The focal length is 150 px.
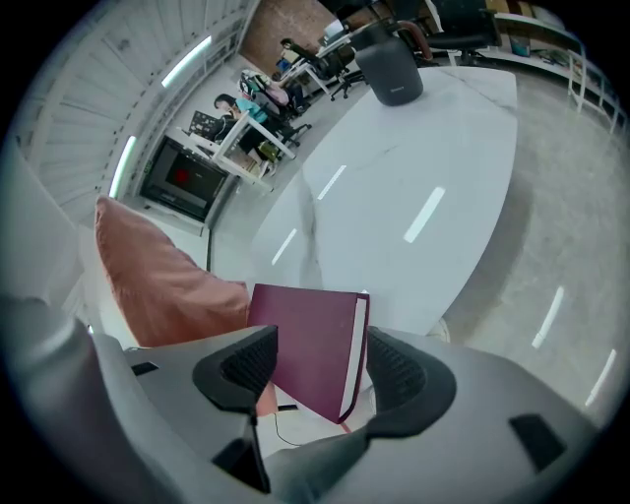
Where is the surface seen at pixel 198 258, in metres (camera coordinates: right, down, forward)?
(-2.832, 0.045, 2.965)

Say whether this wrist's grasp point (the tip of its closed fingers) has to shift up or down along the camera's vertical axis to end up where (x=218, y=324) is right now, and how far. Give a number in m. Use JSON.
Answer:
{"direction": "down", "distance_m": 0.137}

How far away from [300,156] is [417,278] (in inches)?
78.37

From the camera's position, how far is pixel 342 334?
0.16m

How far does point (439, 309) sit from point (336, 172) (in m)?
0.34

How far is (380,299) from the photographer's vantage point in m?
0.19

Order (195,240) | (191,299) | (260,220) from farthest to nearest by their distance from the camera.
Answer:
(195,240) > (260,220) > (191,299)

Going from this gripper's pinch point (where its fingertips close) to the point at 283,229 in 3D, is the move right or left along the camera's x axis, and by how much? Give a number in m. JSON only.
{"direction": "left", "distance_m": 0.089}

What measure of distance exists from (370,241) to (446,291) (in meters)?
0.13

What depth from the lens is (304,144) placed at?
1.73 m

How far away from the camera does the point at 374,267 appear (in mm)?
213

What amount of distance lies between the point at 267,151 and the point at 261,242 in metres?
2.54

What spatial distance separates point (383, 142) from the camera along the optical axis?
272mm

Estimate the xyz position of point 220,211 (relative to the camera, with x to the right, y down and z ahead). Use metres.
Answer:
(-3.381, -1.582, 4.530)

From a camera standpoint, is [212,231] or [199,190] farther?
[199,190]

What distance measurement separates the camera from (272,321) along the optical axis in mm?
239

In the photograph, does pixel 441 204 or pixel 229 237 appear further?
pixel 229 237

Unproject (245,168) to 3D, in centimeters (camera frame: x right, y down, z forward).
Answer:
(-130.7, -158.4, 230.2)

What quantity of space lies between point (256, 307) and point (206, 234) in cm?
531.7

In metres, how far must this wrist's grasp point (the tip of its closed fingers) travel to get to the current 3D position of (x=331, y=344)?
0.09

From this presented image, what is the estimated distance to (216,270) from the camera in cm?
265.0

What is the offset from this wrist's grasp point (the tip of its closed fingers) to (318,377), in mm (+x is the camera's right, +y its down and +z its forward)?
(7, 101, 52)

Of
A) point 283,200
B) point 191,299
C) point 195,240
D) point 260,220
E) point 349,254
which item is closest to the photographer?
point 349,254

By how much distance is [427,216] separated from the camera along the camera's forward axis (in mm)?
183

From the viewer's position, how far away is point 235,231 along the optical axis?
242.0 cm

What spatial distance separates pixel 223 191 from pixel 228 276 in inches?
154.70
